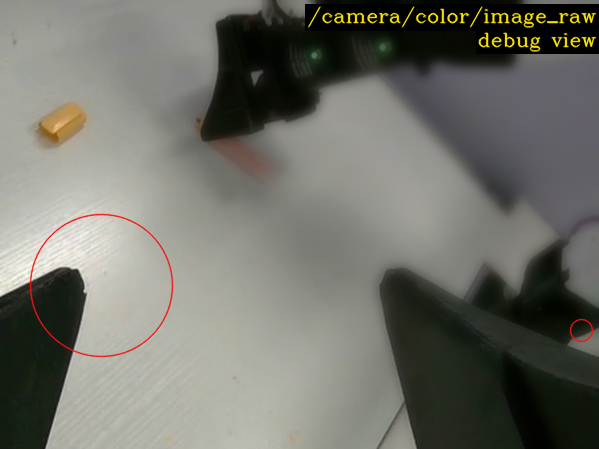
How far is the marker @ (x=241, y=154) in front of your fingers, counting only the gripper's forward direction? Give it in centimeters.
32.3 cm
